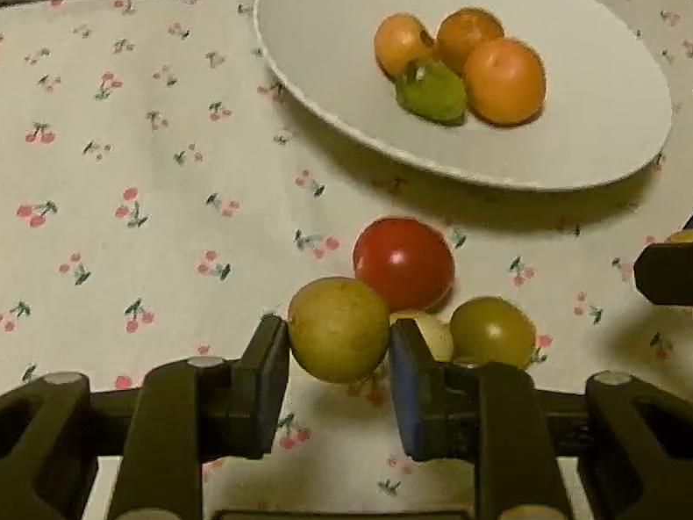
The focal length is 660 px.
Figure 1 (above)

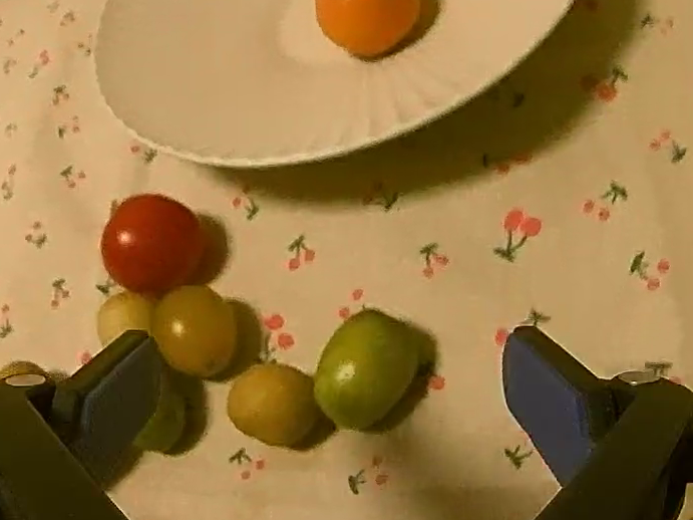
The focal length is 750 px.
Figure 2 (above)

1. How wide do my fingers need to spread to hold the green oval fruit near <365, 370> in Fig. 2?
3 centimeters.
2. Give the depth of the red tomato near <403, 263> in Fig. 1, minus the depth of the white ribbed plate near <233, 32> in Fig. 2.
-10 centimeters.
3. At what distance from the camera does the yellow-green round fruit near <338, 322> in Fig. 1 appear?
14 centimeters.
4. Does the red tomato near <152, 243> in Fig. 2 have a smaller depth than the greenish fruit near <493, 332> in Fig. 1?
No.
